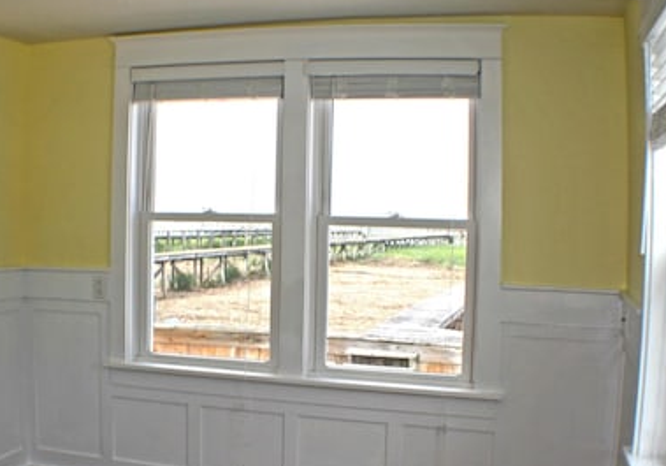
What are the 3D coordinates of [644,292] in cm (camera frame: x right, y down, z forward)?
(104, 20, 260)

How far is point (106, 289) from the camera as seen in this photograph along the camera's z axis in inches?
159

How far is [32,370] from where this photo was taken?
4.15 metres

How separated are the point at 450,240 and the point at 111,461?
2288 mm

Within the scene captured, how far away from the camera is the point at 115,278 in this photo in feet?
13.2

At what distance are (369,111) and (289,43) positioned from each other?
550 millimetres

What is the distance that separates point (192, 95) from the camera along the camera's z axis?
3.93 meters

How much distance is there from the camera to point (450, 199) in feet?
12.3

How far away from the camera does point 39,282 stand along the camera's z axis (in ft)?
13.6

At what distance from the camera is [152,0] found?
3.29 m

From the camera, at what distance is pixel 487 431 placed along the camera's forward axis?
3.68 meters

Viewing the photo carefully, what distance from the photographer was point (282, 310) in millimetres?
3849

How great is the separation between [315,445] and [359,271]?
3.10 ft

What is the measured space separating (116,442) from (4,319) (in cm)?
97

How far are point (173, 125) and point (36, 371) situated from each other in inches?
66.2

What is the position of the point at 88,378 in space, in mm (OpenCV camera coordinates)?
(-1423, 852, 4080)

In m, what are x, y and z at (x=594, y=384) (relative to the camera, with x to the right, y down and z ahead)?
(1.23, 0.72, 3.62)

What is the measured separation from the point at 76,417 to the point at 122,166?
1500 mm
